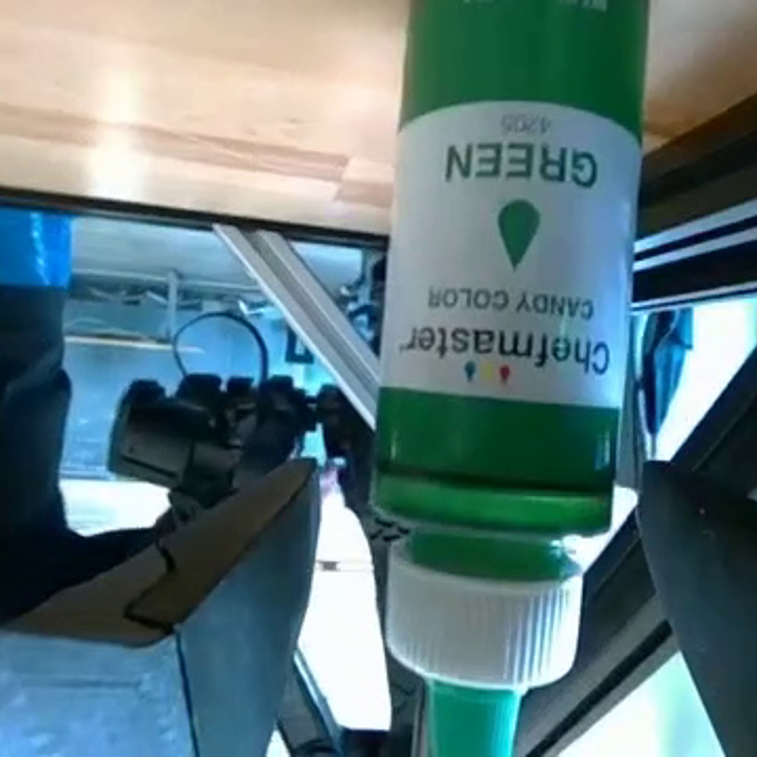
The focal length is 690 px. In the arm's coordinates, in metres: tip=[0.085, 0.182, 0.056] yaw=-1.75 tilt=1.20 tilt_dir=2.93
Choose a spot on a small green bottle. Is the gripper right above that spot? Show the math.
Small green bottle: pixel (505, 324)
Spot straight below the gripper: (529, 30)
Gap right in the picture ≈ -0.003 m
Gap up in the picture ≈ 0.026 m, ignoring height (the point only appears below the landing spot because of the viewpoint)
Picture right, in the arm's axes = (cos(yaw), sin(yaw)) = (cos(-1.75), sin(-1.75)) = (-0.178, -0.984)
Picture up, in the arm's axes = (-sin(yaw), cos(yaw)) = (0.984, -0.178)
Move = gap right × picture right + gap up × picture up = -0.003 × (-0.178, -0.984) + 0.026 × (0.984, -0.178) = (0.026, -0.002) m
Target = tip + move = (0.085, 0.182) + (0.026, -0.002) = (0.111, 0.180) m
Length of the move = √(0.026² + (-0.002)²) = 0.026 m
Lined up (within 0.02 m)? 0.026 ≥ 0.02, so no
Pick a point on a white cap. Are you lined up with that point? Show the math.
White cap: pixel (482, 631)
Spot straight below the gripper: (529, 30)
Gap right in the picture ≈ -0.001 m
Gap up in the picture ≈ 0.023 m, ignoring height (the point only appears below the landing spot because of the viewpoint)
Picture right, in the arm's axes = (cos(yaw), sin(yaw)) = (cos(-1.75), sin(-1.75)) = (-0.178, -0.984)
Picture up, in the arm's axes = (-sin(yaw), cos(yaw)) = (0.984, -0.178)
Move = gap right × picture right + gap up × picture up = -0.001 × (-0.178, -0.984) + 0.023 × (0.984, -0.178) = (0.023, -0.003) m
Target = tip + move = (0.085, 0.182) + (0.023, -0.003) = (0.108, 0.179) m
Length of the move = √(0.023² + (-0.003)²) = 0.023 m
Lined up (within 0.02 m)? 0.023 ≥ 0.02, so no
